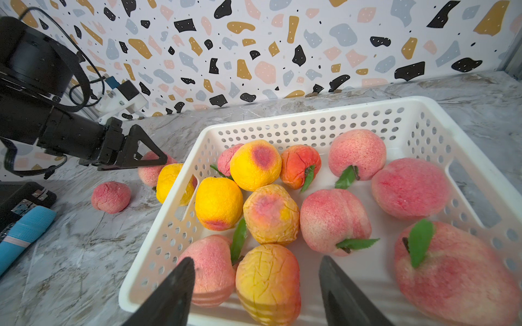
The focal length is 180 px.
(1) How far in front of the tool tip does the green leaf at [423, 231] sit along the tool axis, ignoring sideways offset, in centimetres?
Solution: approximately 4.4 cm
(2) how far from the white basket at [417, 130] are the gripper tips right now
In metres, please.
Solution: approximately 0.283 m
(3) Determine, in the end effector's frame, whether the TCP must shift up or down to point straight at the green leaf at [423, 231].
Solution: down
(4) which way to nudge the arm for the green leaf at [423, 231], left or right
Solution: right
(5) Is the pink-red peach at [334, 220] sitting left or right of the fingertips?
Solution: right
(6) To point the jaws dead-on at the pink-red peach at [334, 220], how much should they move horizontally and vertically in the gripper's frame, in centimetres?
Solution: right 7.4 cm, down 4.0 cm
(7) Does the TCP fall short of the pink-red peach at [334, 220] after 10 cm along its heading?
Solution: no
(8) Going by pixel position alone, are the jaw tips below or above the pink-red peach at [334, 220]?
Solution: below
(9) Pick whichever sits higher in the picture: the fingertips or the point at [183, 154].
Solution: the point at [183, 154]
